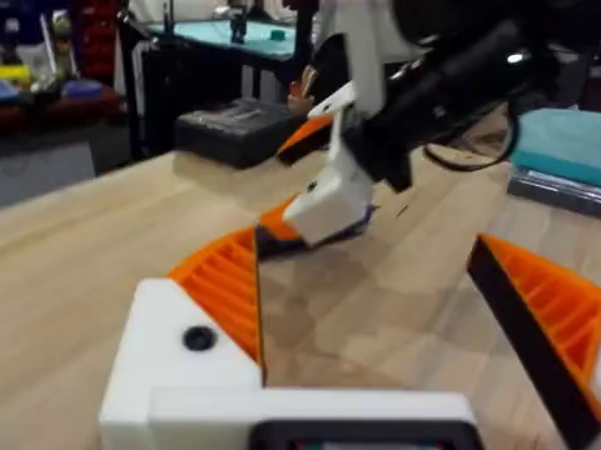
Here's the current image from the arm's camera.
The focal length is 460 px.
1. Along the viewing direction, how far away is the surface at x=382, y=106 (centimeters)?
33.7 centimeters
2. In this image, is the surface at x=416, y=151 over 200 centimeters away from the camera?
No
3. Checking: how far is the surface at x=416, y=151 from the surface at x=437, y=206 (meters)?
0.242 meters
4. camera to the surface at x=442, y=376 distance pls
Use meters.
0.415 meters
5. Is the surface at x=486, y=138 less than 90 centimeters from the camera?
No
